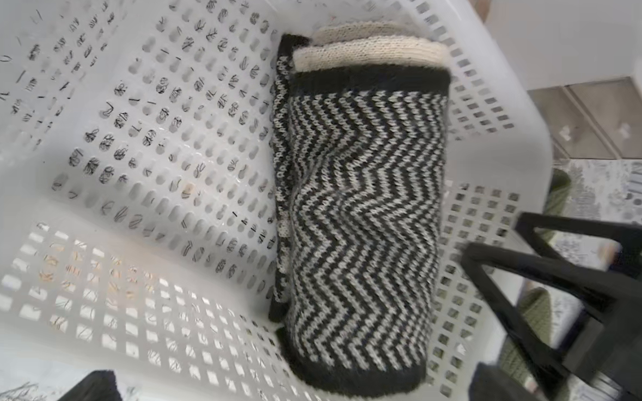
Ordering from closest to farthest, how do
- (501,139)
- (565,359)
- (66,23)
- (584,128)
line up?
1. (66,23)
2. (565,359)
3. (501,139)
4. (584,128)

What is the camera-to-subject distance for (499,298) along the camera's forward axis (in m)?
0.23

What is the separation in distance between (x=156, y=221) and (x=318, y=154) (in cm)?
11.7

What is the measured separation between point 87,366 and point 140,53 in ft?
0.57

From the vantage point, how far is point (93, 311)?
0.531 ft

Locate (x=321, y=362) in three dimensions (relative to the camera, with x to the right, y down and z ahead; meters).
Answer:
(-0.001, 0.095, 0.240)

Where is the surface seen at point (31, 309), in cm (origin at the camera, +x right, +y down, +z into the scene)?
(-11.3, 4.0, 13.6)

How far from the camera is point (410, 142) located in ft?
0.77

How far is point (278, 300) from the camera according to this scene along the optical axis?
288 millimetres

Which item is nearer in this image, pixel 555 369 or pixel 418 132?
pixel 555 369

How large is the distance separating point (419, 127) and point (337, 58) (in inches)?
2.58

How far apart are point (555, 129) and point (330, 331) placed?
315 millimetres

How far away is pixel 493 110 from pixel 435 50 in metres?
0.09

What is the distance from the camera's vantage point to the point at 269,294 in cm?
30.0

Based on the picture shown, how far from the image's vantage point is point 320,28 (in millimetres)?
266

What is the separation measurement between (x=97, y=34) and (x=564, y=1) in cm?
40.6

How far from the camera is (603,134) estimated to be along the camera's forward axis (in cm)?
37.7

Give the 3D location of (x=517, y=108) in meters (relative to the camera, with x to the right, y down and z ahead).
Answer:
(0.147, -0.066, 0.290)

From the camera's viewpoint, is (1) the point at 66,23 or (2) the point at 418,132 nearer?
(1) the point at 66,23

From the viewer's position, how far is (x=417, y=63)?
0.757 ft

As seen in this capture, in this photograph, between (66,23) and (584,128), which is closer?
(66,23)

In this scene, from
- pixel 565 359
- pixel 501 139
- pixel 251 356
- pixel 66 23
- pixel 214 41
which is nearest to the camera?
pixel 66 23

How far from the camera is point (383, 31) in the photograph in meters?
0.25
